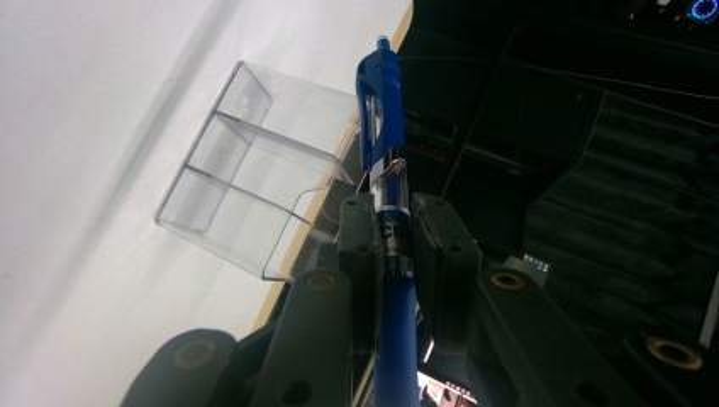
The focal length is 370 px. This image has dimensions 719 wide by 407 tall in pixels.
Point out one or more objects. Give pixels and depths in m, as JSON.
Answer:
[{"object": "pen", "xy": [382, 102], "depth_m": 0.110}]

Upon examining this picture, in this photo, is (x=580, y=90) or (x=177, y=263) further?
(x=580, y=90)

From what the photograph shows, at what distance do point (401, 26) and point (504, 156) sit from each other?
1754 millimetres

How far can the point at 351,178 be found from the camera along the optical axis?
0.897ft

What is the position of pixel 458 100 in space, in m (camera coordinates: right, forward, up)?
(0.571, 2.103, 0.582)

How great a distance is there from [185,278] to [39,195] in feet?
0.457

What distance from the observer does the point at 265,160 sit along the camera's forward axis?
23.0 centimetres

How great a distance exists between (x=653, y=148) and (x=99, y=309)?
2963 millimetres

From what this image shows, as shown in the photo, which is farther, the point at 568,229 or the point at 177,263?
the point at 568,229

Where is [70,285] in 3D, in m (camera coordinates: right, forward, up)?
(-0.157, 0.200, -0.045)

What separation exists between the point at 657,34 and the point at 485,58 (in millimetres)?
940

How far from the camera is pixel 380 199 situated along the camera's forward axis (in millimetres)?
97

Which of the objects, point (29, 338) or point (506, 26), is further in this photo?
point (506, 26)

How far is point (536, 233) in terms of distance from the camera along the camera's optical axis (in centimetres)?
245.2

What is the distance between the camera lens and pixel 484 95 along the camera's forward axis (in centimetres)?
209.6

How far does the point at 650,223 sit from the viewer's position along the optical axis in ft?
7.725

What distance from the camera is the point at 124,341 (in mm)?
255

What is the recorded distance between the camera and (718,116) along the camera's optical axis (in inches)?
88.78
